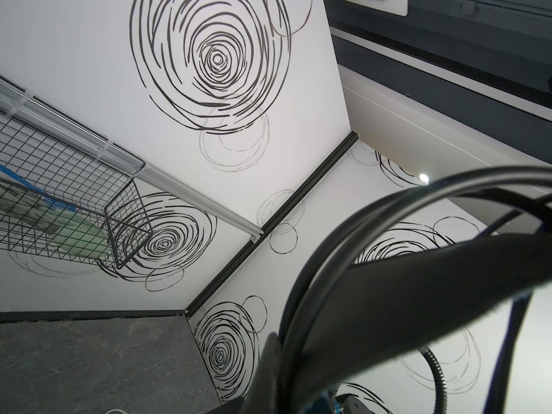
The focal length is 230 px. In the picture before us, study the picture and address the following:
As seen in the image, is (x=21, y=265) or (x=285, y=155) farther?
(x=285, y=155)

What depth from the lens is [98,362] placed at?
1.876ft

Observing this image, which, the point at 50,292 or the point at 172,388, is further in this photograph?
the point at 172,388

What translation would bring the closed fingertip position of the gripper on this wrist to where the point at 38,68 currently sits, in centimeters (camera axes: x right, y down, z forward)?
(-34.6, -24.0, 26.2)

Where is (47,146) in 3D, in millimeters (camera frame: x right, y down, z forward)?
(-366, -91, 392)

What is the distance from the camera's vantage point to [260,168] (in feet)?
2.390

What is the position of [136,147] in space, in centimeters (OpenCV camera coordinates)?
(-28.4, -11.4, 49.1)

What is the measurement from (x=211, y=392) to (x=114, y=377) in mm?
297

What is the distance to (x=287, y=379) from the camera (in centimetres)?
6.6

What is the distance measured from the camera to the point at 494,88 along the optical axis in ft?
4.705

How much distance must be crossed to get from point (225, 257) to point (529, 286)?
0.911 m

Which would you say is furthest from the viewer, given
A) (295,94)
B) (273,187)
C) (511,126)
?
(511,126)

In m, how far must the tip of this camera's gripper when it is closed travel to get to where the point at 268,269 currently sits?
0.813

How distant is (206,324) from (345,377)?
99.7 centimetres

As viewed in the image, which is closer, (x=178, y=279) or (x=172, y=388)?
(x=172, y=388)

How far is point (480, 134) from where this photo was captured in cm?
189.6

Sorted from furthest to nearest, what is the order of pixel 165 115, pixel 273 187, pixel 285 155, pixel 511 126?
pixel 511 126 → pixel 273 187 → pixel 285 155 → pixel 165 115

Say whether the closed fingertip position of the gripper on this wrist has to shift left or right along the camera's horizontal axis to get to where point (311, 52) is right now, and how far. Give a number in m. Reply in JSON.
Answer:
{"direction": "right", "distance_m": 0.086}

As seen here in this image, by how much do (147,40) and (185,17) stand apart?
0.074 m

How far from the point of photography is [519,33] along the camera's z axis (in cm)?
165.8

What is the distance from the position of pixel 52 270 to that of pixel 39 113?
0.370 meters

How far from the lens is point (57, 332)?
55.7 centimetres

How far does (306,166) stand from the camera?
0.859 m

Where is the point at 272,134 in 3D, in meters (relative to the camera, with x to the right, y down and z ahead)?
(-0.008, -0.196, 0.672)

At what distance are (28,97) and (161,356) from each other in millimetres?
670

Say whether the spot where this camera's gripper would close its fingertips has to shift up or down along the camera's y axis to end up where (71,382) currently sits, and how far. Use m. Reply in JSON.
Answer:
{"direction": "down", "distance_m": 0.297}

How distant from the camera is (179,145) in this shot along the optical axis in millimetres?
541
